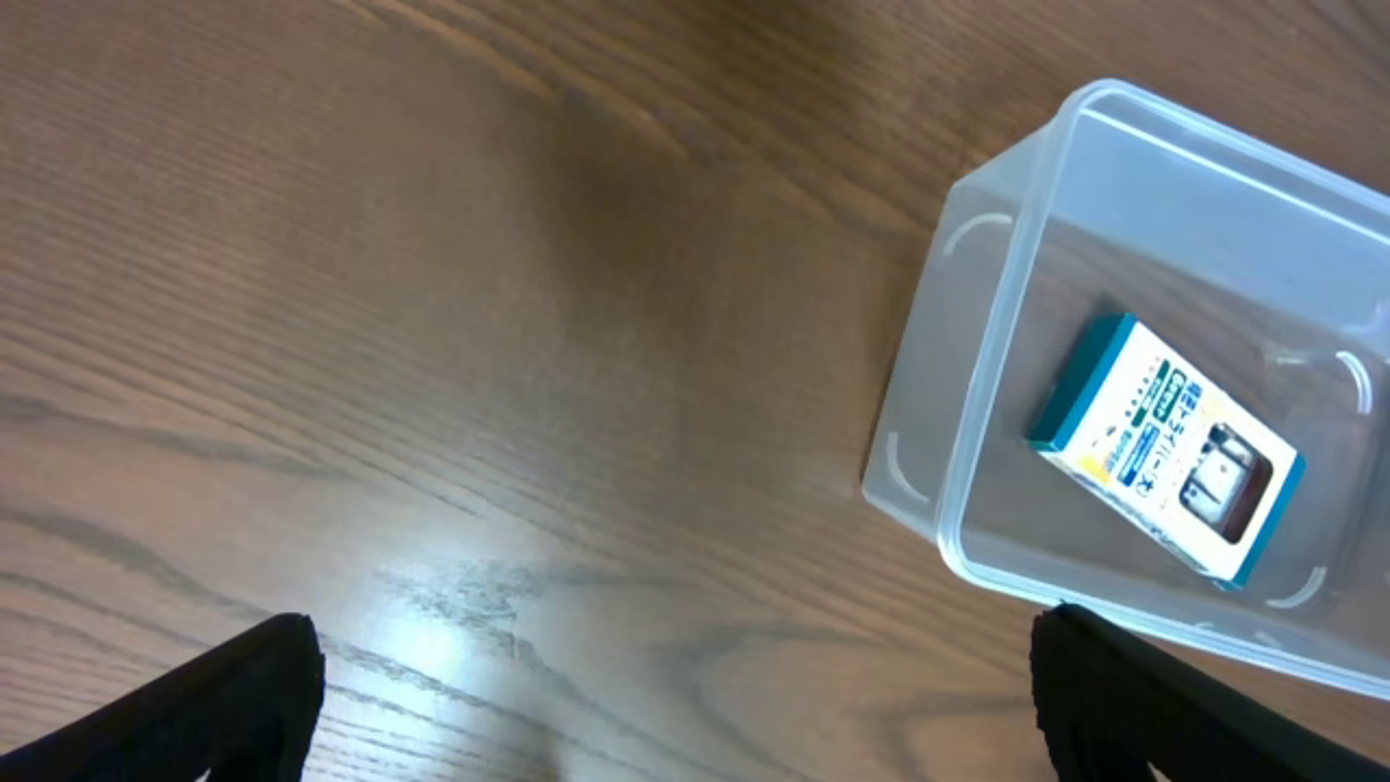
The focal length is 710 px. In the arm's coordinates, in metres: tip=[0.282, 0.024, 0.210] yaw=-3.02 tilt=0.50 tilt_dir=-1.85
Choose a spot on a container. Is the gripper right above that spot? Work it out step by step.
Container: at (1145, 216)
Where the gripper would land: (593, 466)
Error right in the image ≈ 0.257 m
Error up in the image ≈ 0.120 m
Image right, in the arm's axes = (cos(yaw), sin(yaw)) = (cos(-3.02), sin(-3.02)) = (-0.993, -0.121)
Image up, in the arm's axes = (-sin(yaw), cos(yaw)) = (0.121, -0.993)
Move = error right × image right + error up × image up = 0.257 × (-0.993, -0.121) + 0.120 × (0.121, -0.993) = (-0.241, -0.150) m
Target = tip + move = (0.282, 0.024) + (-0.241, -0.150) = (0.041, -0.126) m
Distance to move = √((-0.241)² + (-0.150)²) = 0.284 m
Lined up (within 0.02 m)? 0.284 ≥ 0.02, so no
